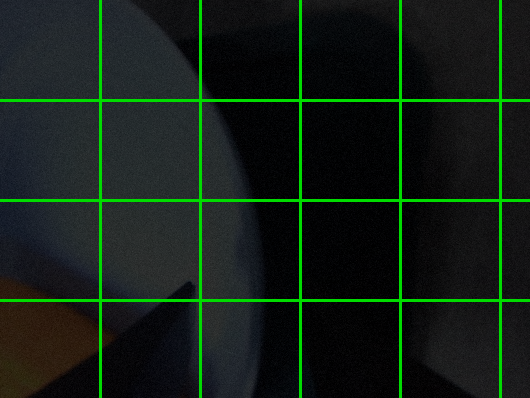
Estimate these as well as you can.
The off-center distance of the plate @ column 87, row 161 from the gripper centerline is 0.067m to the left.
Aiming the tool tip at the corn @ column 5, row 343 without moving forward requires 0.098m to the left and 0.043m down.
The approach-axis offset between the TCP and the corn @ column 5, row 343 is 0.028m.
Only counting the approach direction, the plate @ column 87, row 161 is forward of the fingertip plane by 0.060m.
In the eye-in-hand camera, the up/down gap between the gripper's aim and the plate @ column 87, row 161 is 0.024m up.
